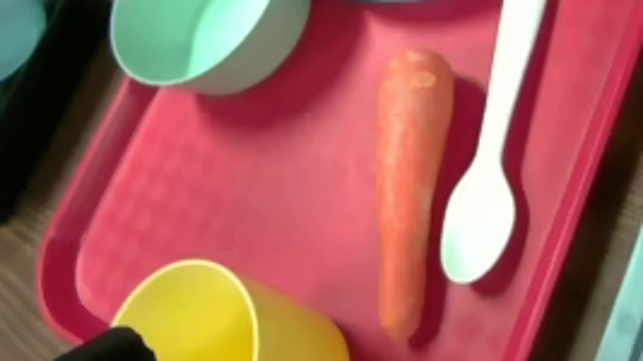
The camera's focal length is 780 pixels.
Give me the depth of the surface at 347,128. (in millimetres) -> I'd estimate 408 mm.
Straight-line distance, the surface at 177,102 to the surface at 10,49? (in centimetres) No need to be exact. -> 13 cm or so.
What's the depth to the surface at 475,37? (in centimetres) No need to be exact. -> It's roughly 38 cm from the lens.
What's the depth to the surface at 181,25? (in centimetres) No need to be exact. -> The camera is 48 cm from the surface at 181,25.
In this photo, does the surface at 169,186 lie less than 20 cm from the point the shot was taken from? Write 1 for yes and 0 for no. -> 0
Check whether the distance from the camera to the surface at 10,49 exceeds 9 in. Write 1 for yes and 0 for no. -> 1
